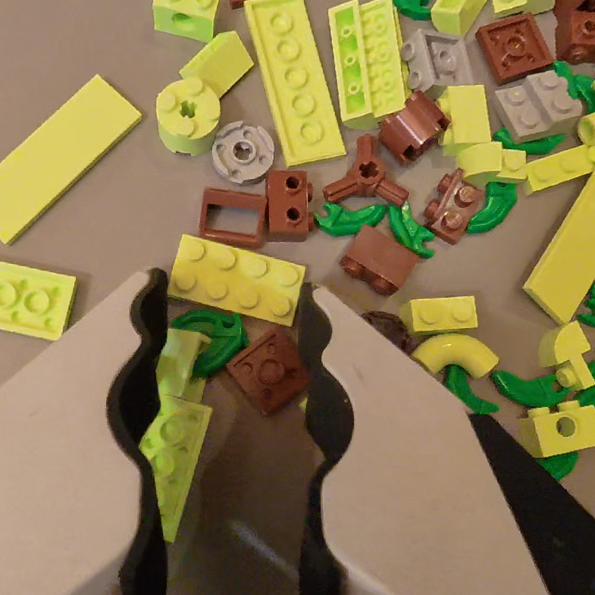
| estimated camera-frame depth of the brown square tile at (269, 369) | 14.8 cm. |
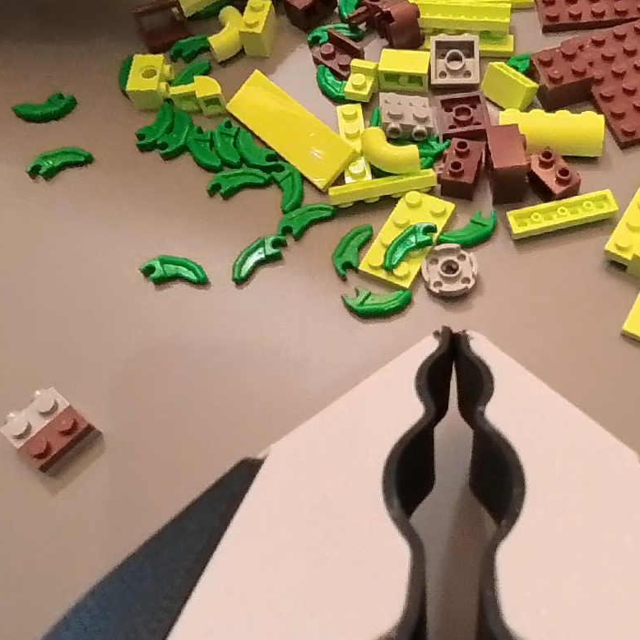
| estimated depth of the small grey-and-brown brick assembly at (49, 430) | 18.2 cm. |
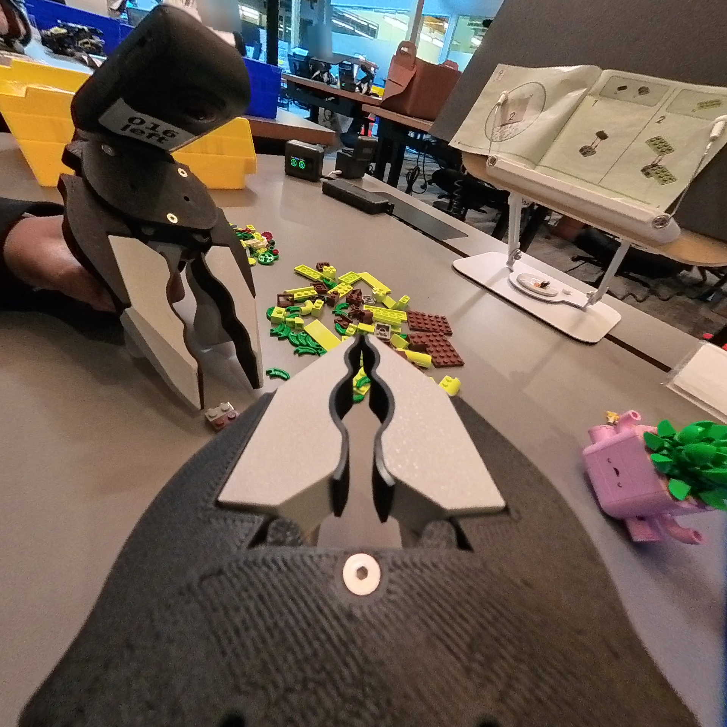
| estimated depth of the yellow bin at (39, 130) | 35.2 cm. |
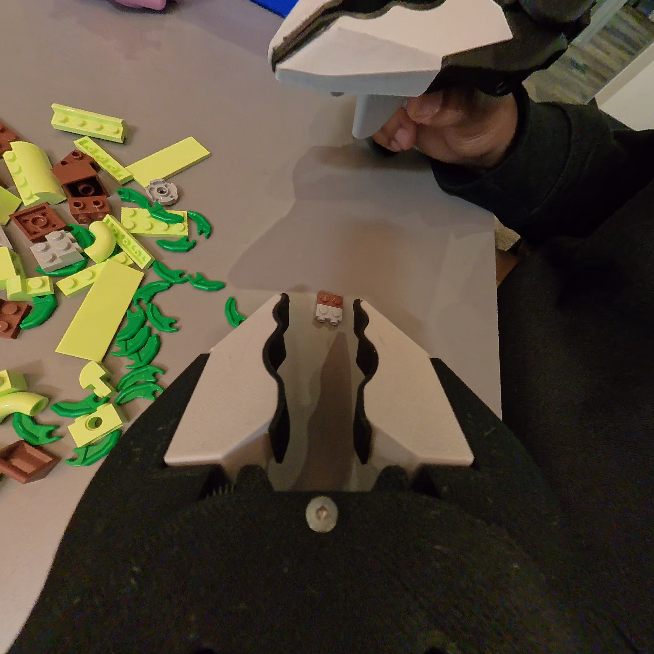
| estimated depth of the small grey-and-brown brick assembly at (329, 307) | 16.5 cm. |
